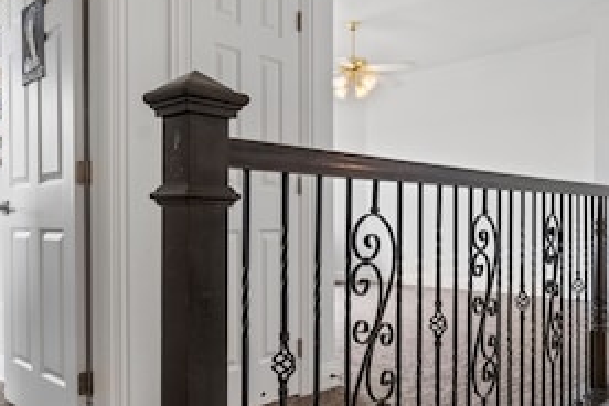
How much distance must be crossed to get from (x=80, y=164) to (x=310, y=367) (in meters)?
1.31

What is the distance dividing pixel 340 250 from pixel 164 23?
4077mm

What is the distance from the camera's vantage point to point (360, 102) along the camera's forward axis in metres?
7.95

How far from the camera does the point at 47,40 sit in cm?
247

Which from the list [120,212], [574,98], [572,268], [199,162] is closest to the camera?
[199,162]

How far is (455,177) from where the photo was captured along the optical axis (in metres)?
1.69

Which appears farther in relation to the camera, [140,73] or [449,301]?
[449,301]

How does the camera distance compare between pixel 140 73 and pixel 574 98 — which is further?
pixel 574 98

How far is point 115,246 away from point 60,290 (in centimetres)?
37

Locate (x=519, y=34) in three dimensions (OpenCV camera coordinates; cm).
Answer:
(212, -165, 597)

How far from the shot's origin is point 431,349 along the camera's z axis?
151 inches

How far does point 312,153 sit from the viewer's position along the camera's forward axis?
4.18 feet

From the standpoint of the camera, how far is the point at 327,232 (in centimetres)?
307

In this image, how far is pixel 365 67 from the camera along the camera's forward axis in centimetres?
557

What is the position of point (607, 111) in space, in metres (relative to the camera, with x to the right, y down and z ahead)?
(2.46, -0.73, 4.87)

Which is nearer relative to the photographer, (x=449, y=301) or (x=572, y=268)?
(x=572, y=268)

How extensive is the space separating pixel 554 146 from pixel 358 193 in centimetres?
244

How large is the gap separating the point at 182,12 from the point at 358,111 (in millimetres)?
5739

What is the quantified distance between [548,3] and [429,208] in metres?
2.45

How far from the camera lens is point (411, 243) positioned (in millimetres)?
7630

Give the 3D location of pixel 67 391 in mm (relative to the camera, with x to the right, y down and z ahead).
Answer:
(-862, 693, 2242)

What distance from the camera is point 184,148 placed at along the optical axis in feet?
3.61

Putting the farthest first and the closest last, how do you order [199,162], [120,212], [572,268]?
[572,268] → [120,212] → [199,162]
